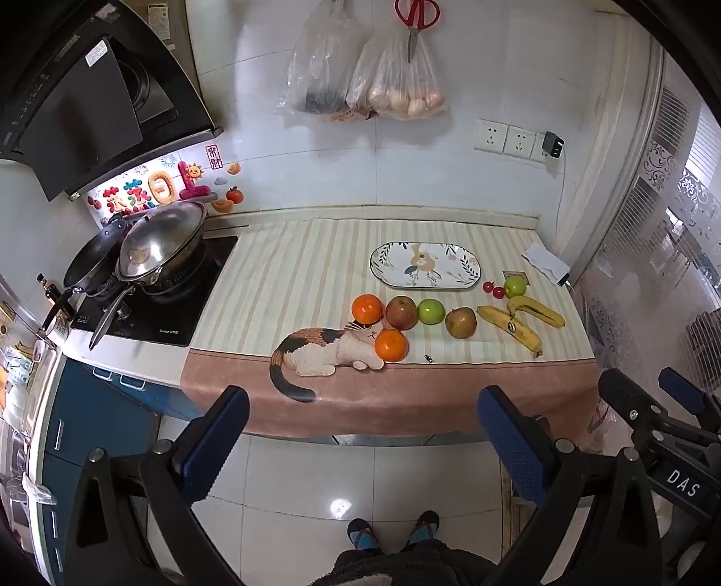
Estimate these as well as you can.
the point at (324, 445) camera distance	113cm
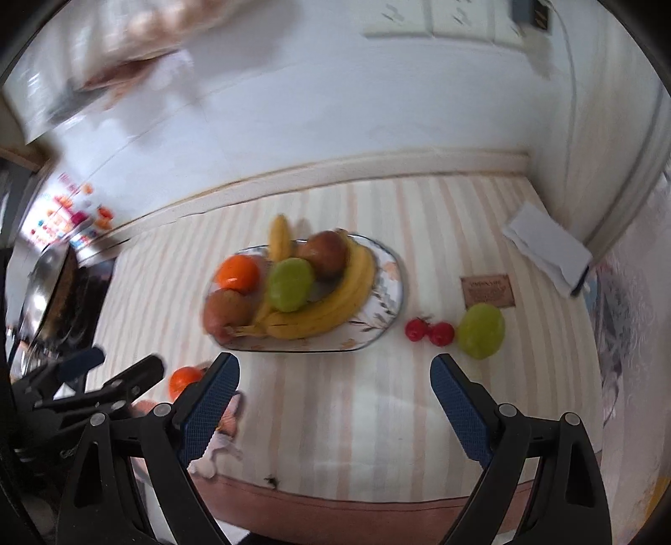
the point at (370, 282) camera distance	31cm
